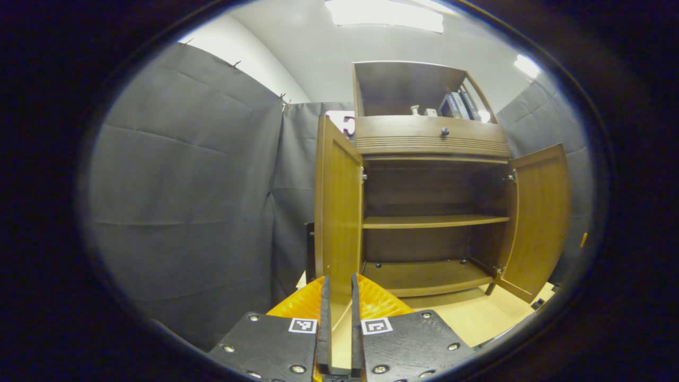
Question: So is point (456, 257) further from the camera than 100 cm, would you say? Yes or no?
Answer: No

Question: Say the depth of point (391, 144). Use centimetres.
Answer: ~49.6 cm

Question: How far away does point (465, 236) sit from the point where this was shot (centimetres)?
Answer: ~66.8 cm

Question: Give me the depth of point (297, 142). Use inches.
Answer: ~40.3 in

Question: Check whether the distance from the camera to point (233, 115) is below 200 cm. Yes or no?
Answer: Yes

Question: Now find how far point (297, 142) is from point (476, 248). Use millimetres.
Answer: ~1222 mm

